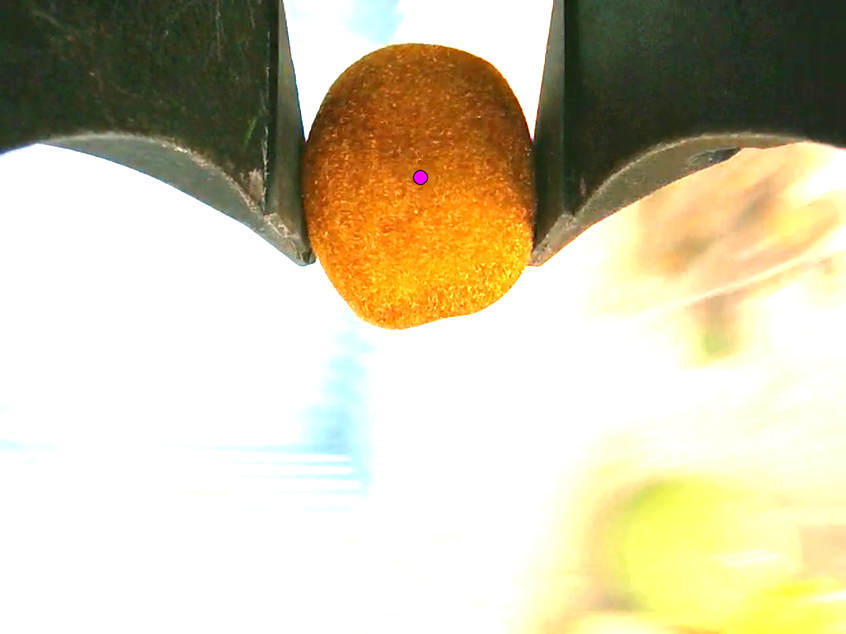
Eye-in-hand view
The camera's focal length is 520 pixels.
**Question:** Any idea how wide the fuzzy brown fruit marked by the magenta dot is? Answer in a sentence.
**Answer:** Measured across, the fuzzy brown fruit marked by the magenta dot comes to 0.053m.

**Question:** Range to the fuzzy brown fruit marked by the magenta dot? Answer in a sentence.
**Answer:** Looking through the camera, the fuzzy brown fruit marked by the magenta dot is about 0.110m away.

